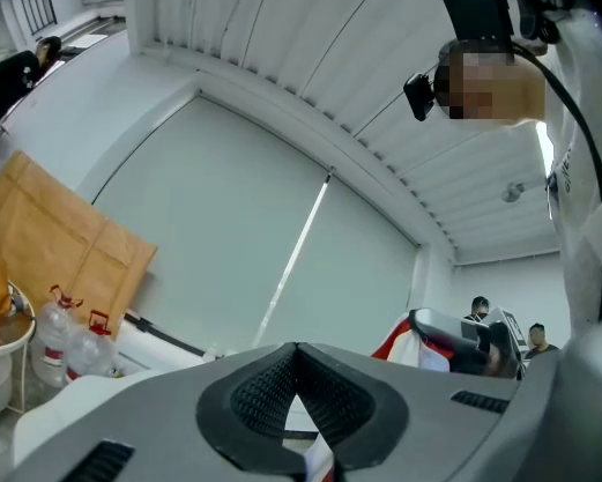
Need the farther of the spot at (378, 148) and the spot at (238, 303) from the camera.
The spot at (378, 148) is further away.
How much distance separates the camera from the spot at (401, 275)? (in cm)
Approximately 228 cm.
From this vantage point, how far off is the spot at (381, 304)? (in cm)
Its depth is about 199 cm.
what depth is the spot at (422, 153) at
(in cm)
That's 173 cm.
